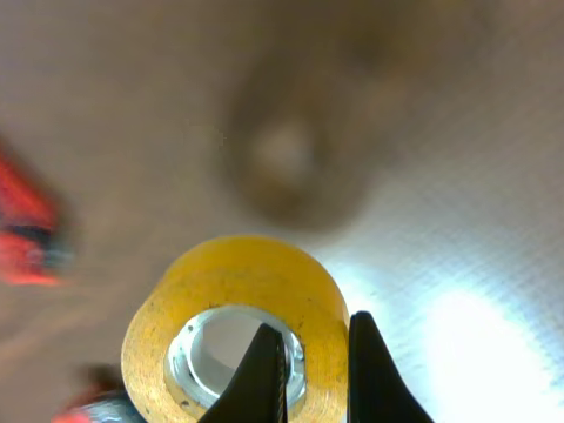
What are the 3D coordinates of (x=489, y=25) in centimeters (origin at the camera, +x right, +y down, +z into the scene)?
(6.2, -5.5, 10.8)

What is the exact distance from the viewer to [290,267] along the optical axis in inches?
3.49

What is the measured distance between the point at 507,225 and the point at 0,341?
9.71 inches

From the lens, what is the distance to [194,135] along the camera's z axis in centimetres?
14.4

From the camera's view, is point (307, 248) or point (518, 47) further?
point (307, 248)

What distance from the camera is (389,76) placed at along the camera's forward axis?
120 mm

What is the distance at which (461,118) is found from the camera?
0.118 meters

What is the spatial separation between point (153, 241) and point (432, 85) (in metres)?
0.123

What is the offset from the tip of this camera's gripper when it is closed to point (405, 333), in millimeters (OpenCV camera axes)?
(42, 14, 52)

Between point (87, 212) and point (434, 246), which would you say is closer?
point (434, 246)

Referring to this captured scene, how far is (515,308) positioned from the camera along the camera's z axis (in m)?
0.132

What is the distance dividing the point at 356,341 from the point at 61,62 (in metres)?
0.146

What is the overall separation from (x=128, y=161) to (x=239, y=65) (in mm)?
59

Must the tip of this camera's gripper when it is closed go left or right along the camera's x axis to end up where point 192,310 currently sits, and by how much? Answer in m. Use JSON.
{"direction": "left", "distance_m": 0.027}

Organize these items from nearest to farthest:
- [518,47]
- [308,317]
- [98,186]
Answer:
[308,317] < [518,47] < [98,186]

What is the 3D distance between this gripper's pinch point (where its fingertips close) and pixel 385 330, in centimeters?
6.6

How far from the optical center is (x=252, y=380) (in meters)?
0.064

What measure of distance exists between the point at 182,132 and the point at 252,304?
0.276 ft

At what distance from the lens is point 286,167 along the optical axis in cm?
13.8

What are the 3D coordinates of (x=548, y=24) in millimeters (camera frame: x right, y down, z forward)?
(77, -54, 104)

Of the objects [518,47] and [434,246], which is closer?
[518,47]

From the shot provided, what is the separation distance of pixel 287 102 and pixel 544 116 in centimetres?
8.2

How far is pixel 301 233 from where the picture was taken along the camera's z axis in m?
0.145

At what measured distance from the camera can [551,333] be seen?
132mm

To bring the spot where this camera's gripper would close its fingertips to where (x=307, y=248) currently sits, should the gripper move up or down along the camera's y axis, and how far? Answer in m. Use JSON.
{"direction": "up", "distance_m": 0.020}

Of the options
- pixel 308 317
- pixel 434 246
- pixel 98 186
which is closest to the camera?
pixel 308 317

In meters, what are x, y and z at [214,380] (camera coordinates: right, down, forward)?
(-0.017, 0.043, 0.099)
